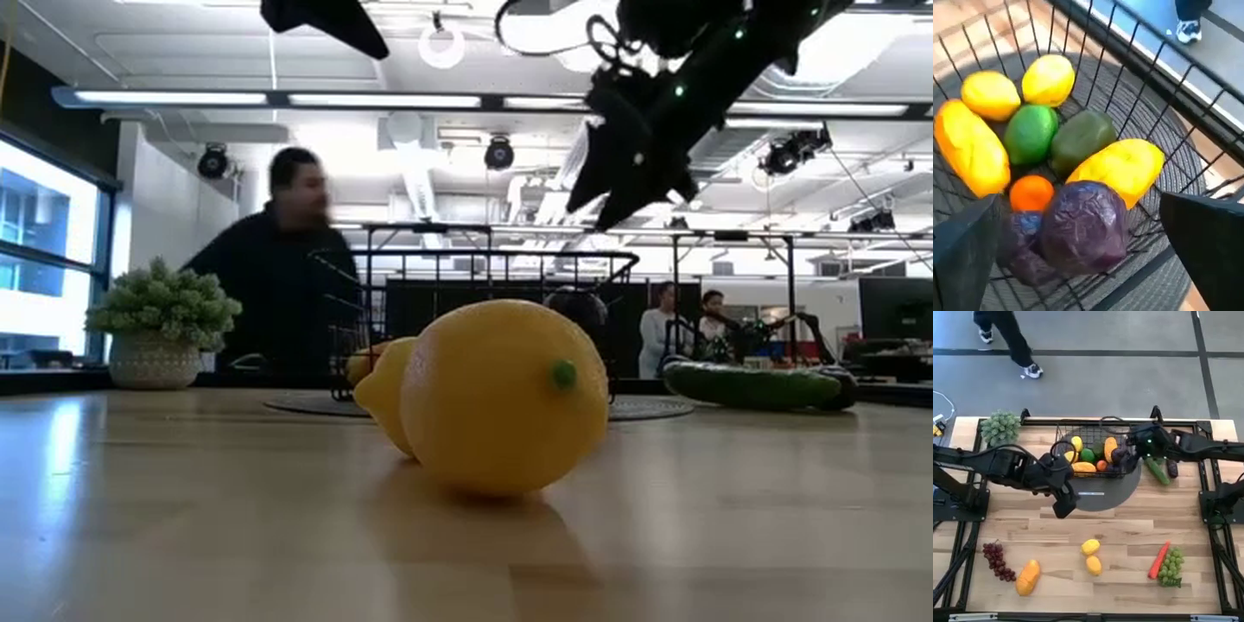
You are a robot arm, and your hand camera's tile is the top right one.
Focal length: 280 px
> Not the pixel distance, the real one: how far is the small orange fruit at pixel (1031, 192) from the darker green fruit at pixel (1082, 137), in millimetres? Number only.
70
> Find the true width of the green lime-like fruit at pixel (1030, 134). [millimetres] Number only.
49
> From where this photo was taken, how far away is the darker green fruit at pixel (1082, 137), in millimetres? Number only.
268
